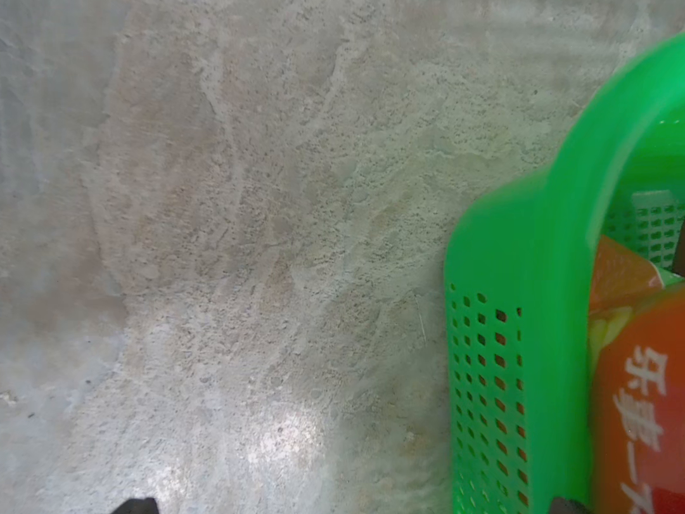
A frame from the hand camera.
How much distance separates the camera from the spot at pixel (x=130, y=177)?
(A) 3.4 cm
(B) 7.0 cm
(C) 14.5 cm
C
If I'm looking through this camera, how far away is the spot at pixel (x=87, y=391)?
(A) 69.5 cm
(B) 14.6 cm
(C) 6.7 cm
(D) 31.8 cm
B
Where along the depth axis is the spot at pixel (x=195, y=56), counting from the camera?
(A) 26.5 cm
(B) 15.0 cm
B
How far away from the viewer does the spot at pixel (x=404, y=110) sit?
(A) 10.2 cm
(B) 31.6 cm
(C) 18.0 cm
C
How far from the spot at pixel (x=33, y=442) is the spot at pixel (x=404, y=110)?
(A) 48.1 cm
(B) 10.6 cm
(C) 29.1 cm
(D) 17.6 cm
D
Would you say the spot at pixel (x=33, y=442) lies more than 7 cm from where the camera is?
(A) Yes
(B) No
A
Camera-to-spot at pixel (x=24, y=207) range?
(A) 13.6 cm
(B) 3.2 cm
(C) 6.6 cm
A
